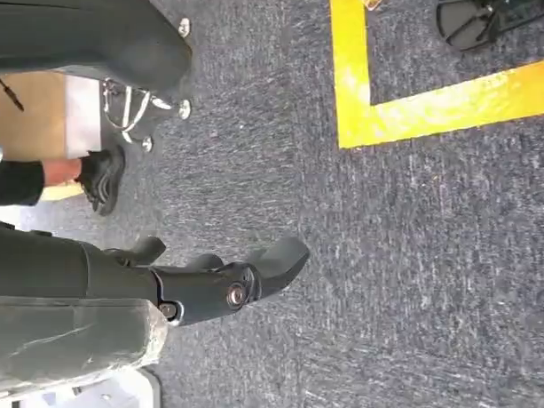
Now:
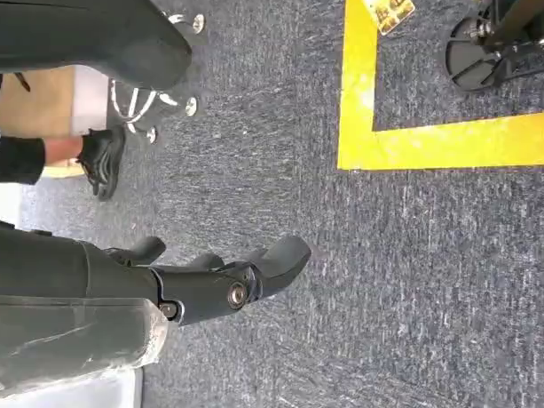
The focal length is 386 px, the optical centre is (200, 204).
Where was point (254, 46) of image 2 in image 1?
[242, 41]
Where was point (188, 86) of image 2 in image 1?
[180, 89]
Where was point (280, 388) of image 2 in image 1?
[305, 381]
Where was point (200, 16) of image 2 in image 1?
[185, 20]
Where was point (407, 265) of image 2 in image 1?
[423, 234]
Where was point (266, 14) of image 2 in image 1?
[251, 8]
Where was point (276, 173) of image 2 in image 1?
[277, 162]
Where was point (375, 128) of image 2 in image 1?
[373, 102]
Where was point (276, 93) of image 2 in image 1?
[269, 84]
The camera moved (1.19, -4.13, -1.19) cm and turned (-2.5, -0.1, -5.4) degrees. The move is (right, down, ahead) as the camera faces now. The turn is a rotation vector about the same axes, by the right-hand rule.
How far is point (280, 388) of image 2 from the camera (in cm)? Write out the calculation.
Match in image 1: (305, 381)
Lens distortion: small
Corrected for the turn = (305, 381) rotated by (2.5, 0.1, 5.4) degrees = (288, 370)
Parallax in y = 370 - 388 = -18 px
Pixels from centre = 370 - 204 = 166 px
Depth = (focal length * move down - pixels from centre * move ahead) / parallax = (386 * (-4.13) - 166 * (-1.19)) / (-18) = (-1594.18 - (-197.54)) / (-18) = -1396.64 / (-18) = 77.6 cm
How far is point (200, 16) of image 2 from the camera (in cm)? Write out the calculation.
Match in image 1: (185, 20)
Lens distortion: small
Corrected for the turn = (185, 20) rotated by (2.5, 0.1, 5.4) degrees = (204, -2)
Parallax in y = -2 - 16 = -18 px
Pixels from centre = -2 - 204 = -206 px
Depth = (focal length * move down - pixels from centre * move ahead) / parallax = (386 * (-4.13) - (-206) * (-1.19)) / (-18) = (-1594.18 - 245.14) / (-18) = -1839.32 / (-18) = 102.2 cm
